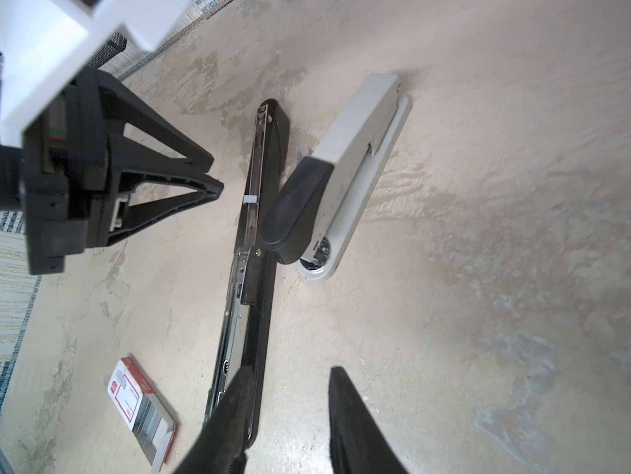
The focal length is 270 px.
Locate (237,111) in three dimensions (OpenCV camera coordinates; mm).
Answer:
(-98, -145, 321)

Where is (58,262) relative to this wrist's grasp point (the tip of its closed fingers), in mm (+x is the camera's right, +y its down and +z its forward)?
(-114, -38, 23)

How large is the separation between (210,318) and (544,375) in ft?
0.823

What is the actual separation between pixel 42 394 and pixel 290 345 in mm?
489

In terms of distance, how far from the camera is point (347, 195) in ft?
0.709

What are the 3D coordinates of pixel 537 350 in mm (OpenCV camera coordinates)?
(114, 55, 151)

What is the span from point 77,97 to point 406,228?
0.204 meters

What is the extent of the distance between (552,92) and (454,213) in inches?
3.38

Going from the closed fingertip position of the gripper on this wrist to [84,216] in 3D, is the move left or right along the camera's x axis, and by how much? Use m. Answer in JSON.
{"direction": "left", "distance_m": 0.101}

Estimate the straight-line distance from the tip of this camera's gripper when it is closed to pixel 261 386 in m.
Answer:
0.143

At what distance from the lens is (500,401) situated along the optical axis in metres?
0.152

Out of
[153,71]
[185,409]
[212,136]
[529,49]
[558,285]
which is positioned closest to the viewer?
[558,285]

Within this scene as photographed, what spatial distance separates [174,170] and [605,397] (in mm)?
237

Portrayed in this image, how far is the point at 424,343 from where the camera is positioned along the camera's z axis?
0.174 metres

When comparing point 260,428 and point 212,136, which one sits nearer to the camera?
point 260,428

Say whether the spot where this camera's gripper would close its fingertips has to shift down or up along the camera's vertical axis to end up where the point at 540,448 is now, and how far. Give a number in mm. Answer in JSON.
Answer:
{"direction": "down", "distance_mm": 47}

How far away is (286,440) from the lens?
199mm

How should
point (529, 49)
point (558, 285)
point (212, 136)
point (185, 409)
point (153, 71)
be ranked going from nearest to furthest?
point (558, 285), point (529, 49), point (185, 409), point (212, 136), point (153, 71)

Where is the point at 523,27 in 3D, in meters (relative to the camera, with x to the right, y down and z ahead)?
(0.138, -0.132, 0.191)

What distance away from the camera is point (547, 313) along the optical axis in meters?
0.153

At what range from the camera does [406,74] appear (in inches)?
8.80

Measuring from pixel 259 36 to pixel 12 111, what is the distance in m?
0.320

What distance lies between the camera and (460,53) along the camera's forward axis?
207 millimetres

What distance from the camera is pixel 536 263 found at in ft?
0.523

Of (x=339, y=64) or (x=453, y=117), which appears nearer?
(x=453, y=117)

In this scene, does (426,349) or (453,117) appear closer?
(426,349)

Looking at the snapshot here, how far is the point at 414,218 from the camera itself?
194 mm
